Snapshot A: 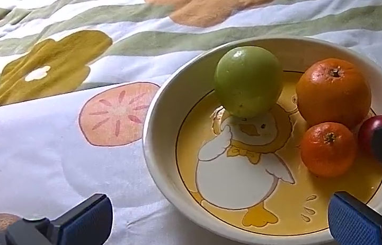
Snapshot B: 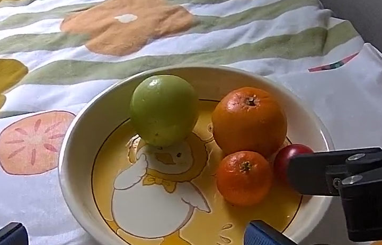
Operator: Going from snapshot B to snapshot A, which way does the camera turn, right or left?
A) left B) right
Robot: A
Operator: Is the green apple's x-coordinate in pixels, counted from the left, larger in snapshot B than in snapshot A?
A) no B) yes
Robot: A
